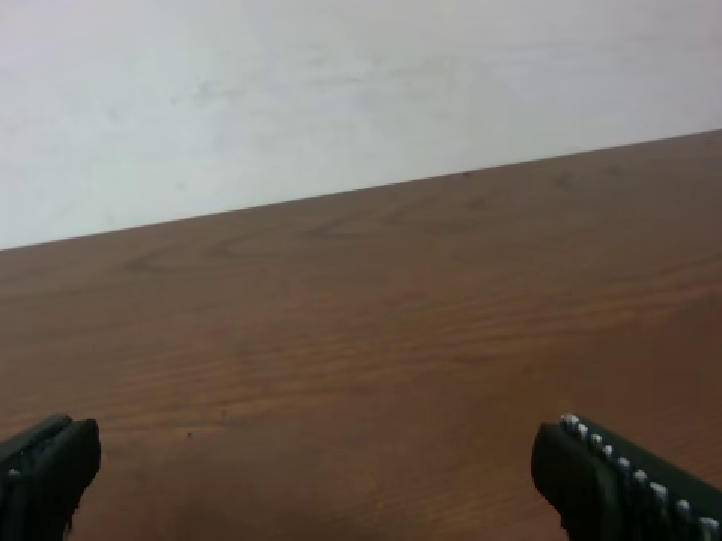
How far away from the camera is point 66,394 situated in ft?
1.092

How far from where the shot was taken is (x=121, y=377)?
347 millimetres

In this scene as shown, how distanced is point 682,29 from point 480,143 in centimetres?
33.1

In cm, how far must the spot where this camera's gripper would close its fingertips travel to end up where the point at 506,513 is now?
20.9

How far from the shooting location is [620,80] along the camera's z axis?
71.8cm

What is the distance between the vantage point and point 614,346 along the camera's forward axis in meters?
0.375

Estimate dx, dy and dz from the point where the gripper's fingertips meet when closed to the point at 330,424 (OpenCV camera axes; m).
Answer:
(-0.011, 0.065, 0.217)

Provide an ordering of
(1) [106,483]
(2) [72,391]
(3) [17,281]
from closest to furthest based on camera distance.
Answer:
1. (1) [106,483]
2. (2) [72,391]
3. (3) [17,281]

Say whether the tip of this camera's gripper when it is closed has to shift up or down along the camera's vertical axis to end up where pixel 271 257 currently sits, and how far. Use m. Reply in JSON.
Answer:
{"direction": "up", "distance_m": 0.047}

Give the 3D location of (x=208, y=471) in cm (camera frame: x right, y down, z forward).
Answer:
(-9.0, 11.9, 28.1)

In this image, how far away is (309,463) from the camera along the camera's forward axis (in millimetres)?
286

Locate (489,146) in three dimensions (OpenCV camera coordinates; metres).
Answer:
(0.175, -0.171, 0.688)

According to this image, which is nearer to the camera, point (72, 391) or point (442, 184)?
point (72, 391)

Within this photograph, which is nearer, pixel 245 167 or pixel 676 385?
pixel 676 385

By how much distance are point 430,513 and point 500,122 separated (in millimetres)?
551

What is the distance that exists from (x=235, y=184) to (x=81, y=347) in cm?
27.9

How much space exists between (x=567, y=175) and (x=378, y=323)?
41.5cm

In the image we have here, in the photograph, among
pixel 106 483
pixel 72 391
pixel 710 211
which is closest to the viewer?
pixel 106 483

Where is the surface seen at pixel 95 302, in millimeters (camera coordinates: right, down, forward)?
(-245, 30, 430)

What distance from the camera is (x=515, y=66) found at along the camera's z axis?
2.127 feet

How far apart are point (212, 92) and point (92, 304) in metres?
0.265

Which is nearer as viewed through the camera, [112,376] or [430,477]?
[430,477]

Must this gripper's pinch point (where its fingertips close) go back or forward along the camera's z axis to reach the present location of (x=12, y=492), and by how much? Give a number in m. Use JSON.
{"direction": "back", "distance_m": 0.024}

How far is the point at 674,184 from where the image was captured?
0.642m

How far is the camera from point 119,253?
512mm

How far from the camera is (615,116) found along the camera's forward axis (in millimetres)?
742

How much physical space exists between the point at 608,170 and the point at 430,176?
239 mm
